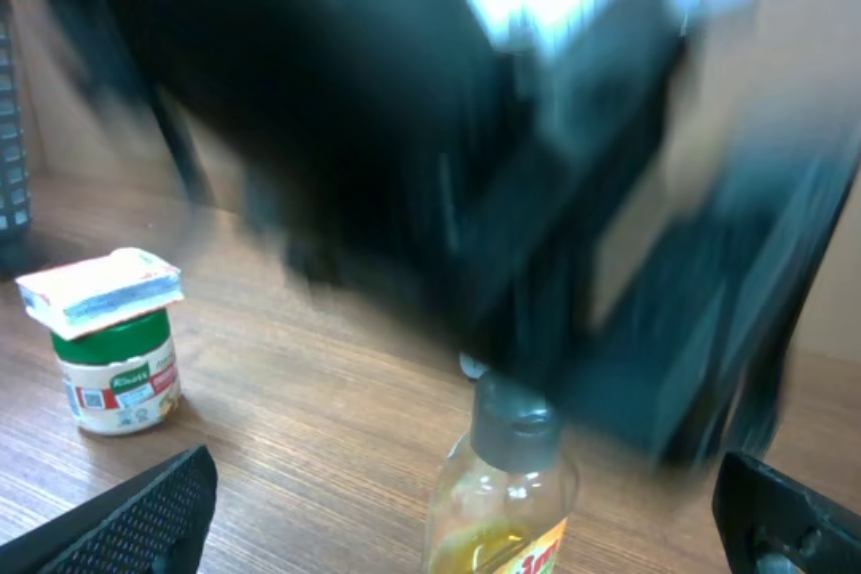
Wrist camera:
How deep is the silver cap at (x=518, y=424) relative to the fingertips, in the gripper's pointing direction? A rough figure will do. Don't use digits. Fifty-eight millimetres
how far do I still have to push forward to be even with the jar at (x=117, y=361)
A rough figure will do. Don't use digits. Two hundred four millimetres
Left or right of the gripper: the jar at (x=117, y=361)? Left
